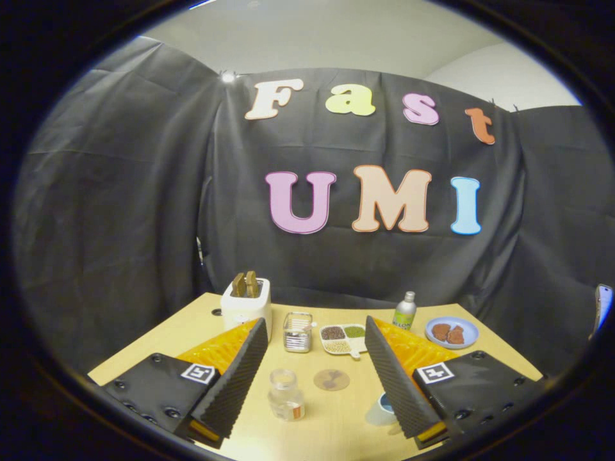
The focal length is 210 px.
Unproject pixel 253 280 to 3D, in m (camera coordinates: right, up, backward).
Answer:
(-0.154, -0.158, -0.562)

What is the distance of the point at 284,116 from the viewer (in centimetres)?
84.7

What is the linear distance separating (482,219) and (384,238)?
0.547 metres

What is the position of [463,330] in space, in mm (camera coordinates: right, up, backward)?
(504, -373, -469)

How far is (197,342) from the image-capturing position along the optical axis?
0.443 meters

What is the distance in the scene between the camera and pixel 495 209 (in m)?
0.725

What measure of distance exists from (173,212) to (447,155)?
1.240m

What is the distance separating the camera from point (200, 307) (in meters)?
0.656

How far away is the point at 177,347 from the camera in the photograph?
39.8cm

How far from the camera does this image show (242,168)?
0.868m

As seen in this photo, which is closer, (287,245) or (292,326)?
(292,326)

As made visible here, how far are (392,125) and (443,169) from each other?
1.115 ft

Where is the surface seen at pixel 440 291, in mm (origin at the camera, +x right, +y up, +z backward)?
(617, -322, -801)

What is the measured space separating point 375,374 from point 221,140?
1148 mm

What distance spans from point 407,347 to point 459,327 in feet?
2.164

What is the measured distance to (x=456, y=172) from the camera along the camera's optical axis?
2.563ft

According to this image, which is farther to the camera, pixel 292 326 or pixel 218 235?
pixel 218 235

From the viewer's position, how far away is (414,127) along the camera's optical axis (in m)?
0.795

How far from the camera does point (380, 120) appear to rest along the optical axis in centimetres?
80.6

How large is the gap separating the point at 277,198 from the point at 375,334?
818 mm

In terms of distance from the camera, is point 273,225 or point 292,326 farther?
point 273,225
